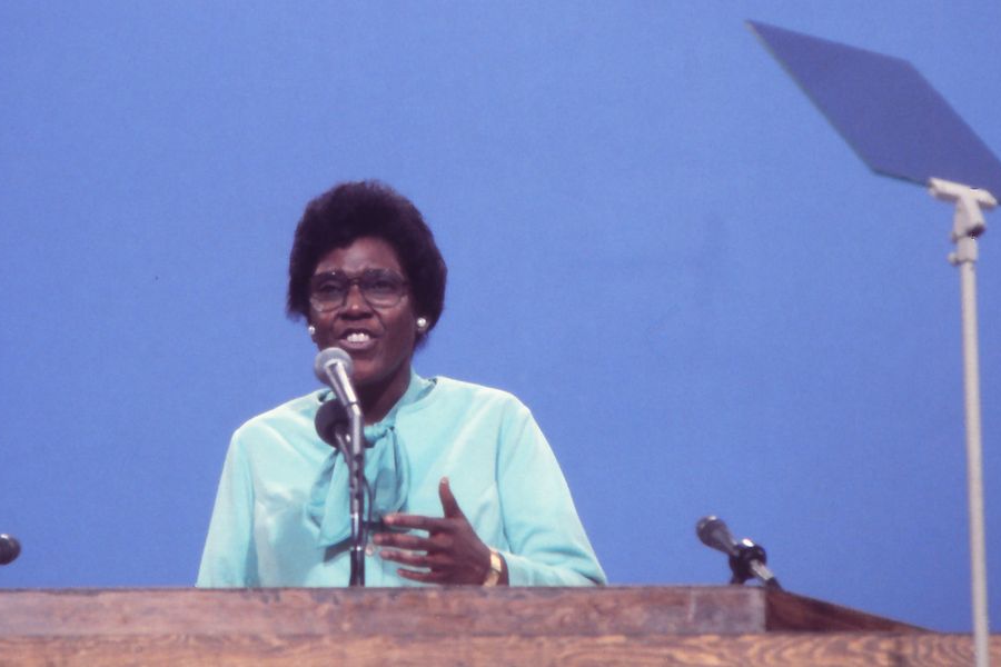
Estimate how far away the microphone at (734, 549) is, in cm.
1172.5
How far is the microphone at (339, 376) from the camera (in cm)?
1162.8
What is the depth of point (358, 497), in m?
11.577
